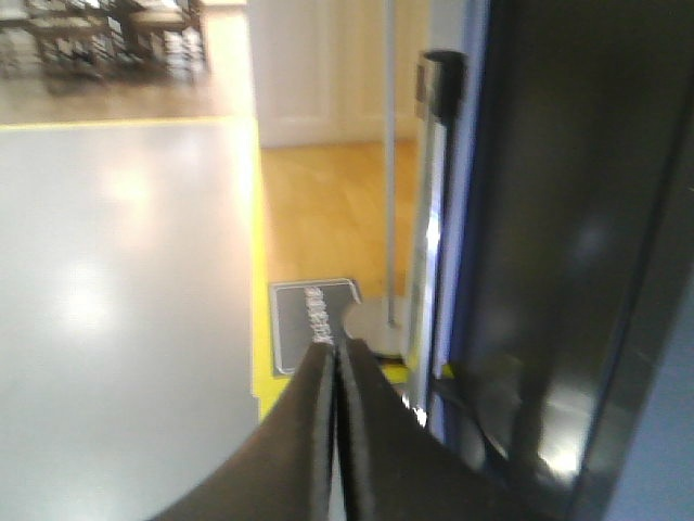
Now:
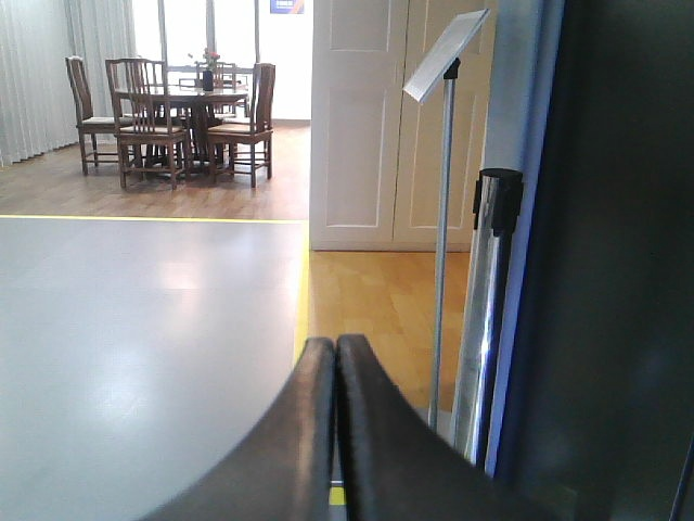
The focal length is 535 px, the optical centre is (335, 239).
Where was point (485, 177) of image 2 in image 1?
[428, 62]
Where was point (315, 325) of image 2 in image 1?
[270, 227]
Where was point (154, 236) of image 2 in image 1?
[90, 144]
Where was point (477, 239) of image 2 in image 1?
[424, 128]
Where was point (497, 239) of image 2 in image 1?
[443, 128]
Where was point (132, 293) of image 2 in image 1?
[75, 206]
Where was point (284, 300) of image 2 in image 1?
[236, 202]
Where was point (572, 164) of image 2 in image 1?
[517, 42]
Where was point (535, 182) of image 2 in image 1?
[479, 66]
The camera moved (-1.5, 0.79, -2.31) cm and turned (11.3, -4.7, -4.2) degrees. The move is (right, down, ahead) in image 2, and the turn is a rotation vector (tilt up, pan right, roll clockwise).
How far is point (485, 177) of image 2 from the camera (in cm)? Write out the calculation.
Match in image 1: (428, 62)
Lens distortion: small
Corrected for the turn = (428, 62) rotated by (-11.3, 4.7, 4.2) degrees = (478, 180)
Parallax in x = 478 − 485 = -7 px, too small to triangulate
Depth by eye ≈ 81.6 cm
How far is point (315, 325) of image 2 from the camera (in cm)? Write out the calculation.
Match in image 1: (270, 227)
Lens distortion: small
Corrected for the turn = (270, 227) rotated by (-11.3, 4.7, 4.2) degrees = (311, 330)
Parallax in y = 330 − 325 = 5 px, too small to triangulate
Depth by eye ≈ 211.4 cm
